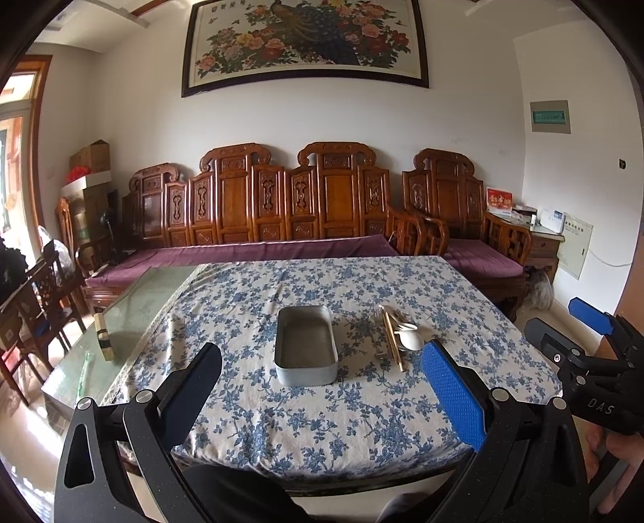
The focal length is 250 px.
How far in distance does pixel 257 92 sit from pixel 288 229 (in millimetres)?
1024

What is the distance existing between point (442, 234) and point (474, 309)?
0.544 meters

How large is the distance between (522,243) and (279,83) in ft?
6.434

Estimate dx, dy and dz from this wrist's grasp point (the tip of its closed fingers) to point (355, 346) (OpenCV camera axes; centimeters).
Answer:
(7.9, 13.3, 42.2)

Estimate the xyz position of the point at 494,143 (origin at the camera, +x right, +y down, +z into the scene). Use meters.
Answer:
(1.427, -1.074, 1.462)

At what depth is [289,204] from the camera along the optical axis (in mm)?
1587

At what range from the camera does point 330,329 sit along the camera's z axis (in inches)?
22.14

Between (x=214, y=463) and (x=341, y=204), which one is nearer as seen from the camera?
(x=214, y=463)

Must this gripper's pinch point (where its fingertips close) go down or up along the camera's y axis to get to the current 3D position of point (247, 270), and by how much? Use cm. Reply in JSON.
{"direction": "up", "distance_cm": 4.9}

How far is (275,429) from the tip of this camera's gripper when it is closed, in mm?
334

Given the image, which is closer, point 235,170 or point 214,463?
point 214,463

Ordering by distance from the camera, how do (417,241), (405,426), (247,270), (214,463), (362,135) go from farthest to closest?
(362,135) > (417,241) > (247,270) > (405,426) > (214,463)

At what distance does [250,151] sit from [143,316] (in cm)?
128.0

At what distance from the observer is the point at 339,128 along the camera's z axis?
4.844 feet

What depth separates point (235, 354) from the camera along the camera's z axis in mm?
525

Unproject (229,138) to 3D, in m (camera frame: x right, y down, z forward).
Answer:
(-0.647, -0.955, 1.468)

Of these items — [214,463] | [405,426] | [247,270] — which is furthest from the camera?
[247,270]

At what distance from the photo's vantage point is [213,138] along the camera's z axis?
1.456m

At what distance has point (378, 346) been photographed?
0.549 metres

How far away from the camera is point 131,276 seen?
3.738 ft

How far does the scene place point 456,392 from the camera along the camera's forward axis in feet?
0.263

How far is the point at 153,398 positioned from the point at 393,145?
1831 millimetres

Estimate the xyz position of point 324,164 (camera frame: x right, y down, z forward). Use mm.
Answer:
(20, -727, 1532)

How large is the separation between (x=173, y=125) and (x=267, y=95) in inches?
29.90

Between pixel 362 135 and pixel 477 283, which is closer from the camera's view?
pixel 477 283

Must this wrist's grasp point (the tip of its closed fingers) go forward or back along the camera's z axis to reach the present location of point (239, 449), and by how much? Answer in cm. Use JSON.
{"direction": "forward", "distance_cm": 18.3}

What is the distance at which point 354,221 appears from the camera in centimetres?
161.7
